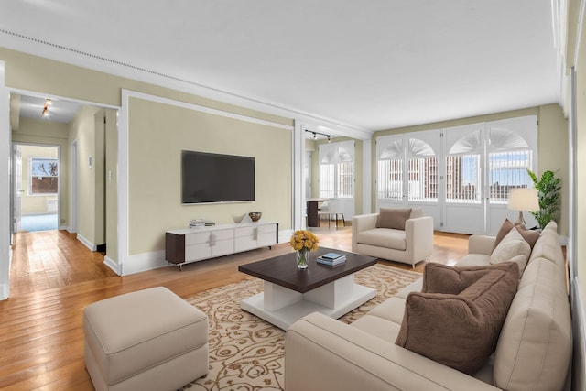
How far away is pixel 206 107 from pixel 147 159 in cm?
125

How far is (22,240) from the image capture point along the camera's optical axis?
610 centimetres

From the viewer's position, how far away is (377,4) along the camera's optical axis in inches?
101

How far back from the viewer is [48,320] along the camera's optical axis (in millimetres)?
2619

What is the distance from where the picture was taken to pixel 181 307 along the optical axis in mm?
1855

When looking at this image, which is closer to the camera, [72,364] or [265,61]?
[72,364]

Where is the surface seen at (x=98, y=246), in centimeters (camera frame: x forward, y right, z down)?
(518, -335, 88)

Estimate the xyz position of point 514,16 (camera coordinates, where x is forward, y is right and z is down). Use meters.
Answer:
(2.75, 2.02, -1.63)

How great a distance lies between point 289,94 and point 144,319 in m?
4.21

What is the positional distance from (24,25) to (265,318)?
11.7 ft

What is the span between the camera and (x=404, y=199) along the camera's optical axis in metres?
7.91

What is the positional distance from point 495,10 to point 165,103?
3.93 m

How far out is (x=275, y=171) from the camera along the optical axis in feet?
19.0

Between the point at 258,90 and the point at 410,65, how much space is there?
2279 mm

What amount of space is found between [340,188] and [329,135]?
1767 millimetres

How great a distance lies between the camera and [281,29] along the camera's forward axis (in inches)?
118

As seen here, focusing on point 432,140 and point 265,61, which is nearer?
point 265,61

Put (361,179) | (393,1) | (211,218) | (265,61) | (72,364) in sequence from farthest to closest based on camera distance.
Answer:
1. (361,179)
2. (211,218)
3. (265,61)
4. (393,1)
5. (72,364)

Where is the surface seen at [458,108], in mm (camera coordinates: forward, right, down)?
(5938, 3258, -1714)

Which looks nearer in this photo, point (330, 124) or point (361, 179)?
point (330, 124)

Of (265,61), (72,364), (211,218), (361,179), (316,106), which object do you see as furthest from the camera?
(361,179)

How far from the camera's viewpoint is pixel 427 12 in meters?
2.68

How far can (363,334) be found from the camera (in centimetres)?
118
